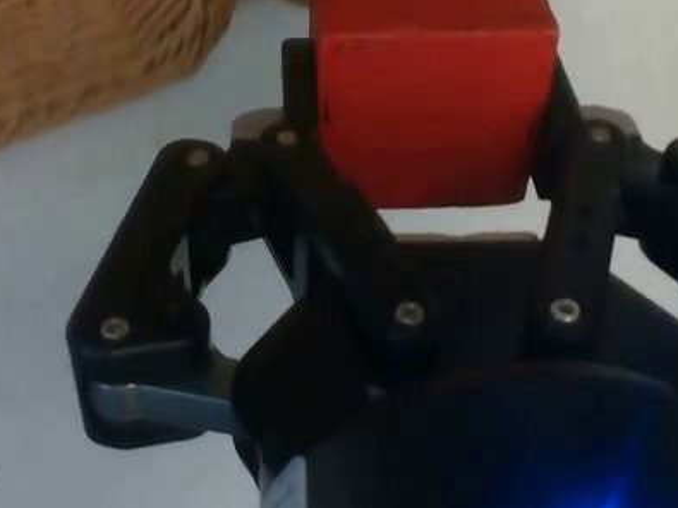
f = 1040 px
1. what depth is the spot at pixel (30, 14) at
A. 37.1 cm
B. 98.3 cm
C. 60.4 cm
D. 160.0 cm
A.
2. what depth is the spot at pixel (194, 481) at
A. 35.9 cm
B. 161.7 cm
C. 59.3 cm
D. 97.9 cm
C.
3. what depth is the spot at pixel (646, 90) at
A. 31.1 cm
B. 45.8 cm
B.
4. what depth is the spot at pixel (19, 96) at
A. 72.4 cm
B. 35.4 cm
B.
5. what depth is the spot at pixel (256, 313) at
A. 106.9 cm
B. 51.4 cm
B.
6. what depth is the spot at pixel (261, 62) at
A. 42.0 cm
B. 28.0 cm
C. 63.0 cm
A.
